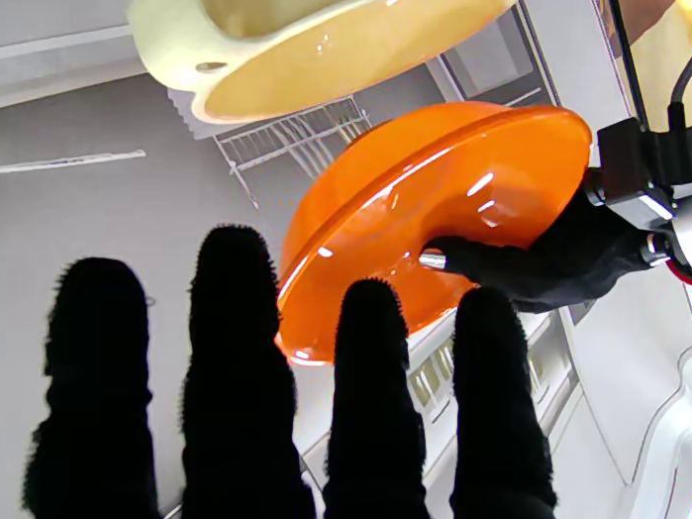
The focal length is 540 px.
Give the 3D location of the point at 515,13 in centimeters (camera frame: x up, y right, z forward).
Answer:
(49.1, 33.7, 109.7)

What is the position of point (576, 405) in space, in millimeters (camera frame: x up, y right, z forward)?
(-238, 374, 880)

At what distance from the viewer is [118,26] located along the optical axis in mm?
485

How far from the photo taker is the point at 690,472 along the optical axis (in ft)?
3.662

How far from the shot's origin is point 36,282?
1.306ft

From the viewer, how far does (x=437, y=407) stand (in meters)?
0.630

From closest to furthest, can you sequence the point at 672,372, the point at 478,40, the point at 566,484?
the point at 566,484, the point at 478,40, the point at 672,372

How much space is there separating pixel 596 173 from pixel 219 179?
0.341 meters

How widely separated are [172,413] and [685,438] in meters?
1.128

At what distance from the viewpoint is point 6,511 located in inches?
14.07

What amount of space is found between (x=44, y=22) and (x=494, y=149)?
1.324ft

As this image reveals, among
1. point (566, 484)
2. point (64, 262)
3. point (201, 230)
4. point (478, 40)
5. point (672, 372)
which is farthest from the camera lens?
point (672, 372)

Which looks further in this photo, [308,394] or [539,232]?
[308,394]

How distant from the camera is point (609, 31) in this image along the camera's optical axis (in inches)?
46.59

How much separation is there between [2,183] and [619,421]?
1.003 meters

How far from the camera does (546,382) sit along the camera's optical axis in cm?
83.2

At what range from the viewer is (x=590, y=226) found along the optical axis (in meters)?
0.294

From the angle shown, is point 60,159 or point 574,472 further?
point 574,472

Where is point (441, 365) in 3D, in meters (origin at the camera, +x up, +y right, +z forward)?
(-0.129, 0.115, 0.655)

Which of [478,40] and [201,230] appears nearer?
[201,230]

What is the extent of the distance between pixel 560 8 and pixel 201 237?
3.323 feet

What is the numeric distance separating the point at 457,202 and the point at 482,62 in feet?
2.429

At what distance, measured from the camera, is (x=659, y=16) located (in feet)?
7.241
